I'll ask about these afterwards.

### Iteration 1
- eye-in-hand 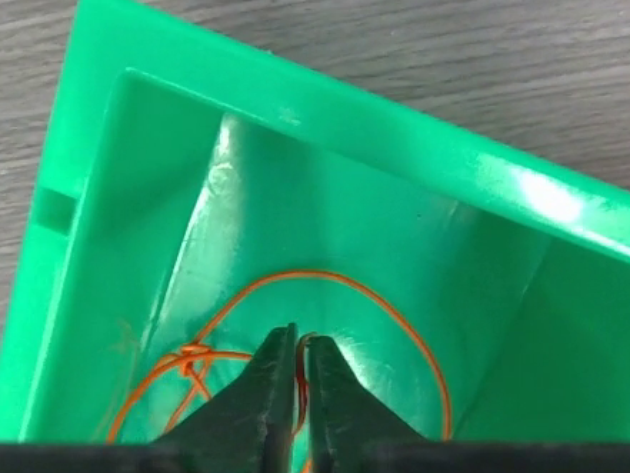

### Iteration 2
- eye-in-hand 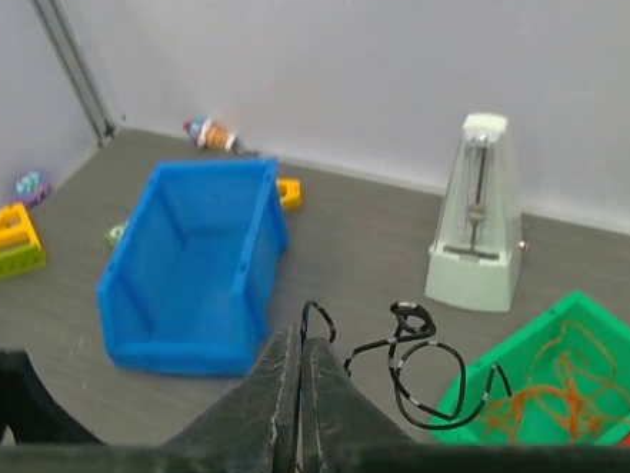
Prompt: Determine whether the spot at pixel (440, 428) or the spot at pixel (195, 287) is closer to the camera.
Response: The spot at pixel (440, 428).

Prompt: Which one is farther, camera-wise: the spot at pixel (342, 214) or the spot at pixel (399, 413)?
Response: The spot at pixel (342, 214).

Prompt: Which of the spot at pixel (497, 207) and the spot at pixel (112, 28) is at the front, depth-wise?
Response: The spot at pixel (497, 207).

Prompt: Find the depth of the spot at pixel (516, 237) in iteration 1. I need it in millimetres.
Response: 174 millimeters.

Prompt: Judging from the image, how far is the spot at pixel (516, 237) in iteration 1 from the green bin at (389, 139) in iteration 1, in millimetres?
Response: 92 millimeters.

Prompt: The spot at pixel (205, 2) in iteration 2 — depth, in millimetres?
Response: 806 millimeters.

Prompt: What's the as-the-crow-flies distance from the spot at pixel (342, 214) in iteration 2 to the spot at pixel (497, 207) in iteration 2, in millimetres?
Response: 251 millimeters.

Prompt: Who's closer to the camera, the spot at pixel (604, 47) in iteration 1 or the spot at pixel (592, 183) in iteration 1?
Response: The spot at pixel (592, 183) in iteration 1.

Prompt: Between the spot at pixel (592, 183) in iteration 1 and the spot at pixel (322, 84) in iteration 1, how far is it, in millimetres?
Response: 44 millimeters.

